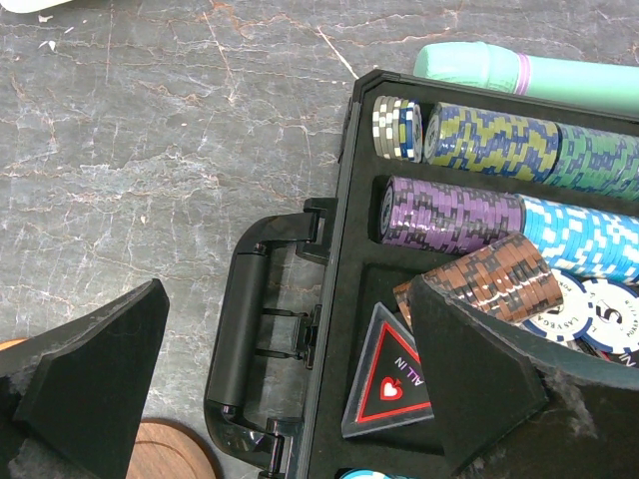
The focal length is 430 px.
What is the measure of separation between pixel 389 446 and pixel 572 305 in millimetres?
120

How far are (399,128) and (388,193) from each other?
0.04 metres

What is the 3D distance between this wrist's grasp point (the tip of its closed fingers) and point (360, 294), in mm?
94

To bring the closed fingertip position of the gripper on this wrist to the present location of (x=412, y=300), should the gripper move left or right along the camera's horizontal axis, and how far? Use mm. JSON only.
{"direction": "right", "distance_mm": 43}

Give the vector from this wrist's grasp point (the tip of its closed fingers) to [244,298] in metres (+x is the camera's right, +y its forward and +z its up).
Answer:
(-0.034, 0.105, -0.018)

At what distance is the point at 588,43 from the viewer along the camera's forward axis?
1.153 ft

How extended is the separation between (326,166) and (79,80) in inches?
7.59

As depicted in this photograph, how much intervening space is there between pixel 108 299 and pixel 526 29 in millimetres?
371

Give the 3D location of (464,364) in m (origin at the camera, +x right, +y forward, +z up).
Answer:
(0.035, 0.105, -0.030)

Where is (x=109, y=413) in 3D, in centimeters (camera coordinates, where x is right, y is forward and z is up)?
(-5.0, 9.9, -4.2)

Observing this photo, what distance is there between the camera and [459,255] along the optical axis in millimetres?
240

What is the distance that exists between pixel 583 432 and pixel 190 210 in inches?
10.29

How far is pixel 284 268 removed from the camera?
28.2cm

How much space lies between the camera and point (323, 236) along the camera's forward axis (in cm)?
24.1

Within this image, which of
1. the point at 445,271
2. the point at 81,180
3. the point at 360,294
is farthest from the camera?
the point at 81,180

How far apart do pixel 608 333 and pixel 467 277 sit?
86 mm

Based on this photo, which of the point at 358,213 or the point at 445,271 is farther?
the point at 358,213

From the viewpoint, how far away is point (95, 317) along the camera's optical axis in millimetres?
101

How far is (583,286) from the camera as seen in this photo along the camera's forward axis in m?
0.24

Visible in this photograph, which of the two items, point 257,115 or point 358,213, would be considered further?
point 257,115

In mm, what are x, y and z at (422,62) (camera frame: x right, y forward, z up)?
(69, 294, 119)

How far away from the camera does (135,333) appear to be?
0.12m

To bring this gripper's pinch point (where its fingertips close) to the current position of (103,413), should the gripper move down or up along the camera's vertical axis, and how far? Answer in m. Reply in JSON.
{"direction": "down", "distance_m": 0.023}

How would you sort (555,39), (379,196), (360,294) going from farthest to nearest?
(555,39) > (379,196) > (360,294)

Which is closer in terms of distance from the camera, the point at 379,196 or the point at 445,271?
the point at 445,271

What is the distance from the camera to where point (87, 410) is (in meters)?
0.09

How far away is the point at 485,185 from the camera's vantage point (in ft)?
0.83
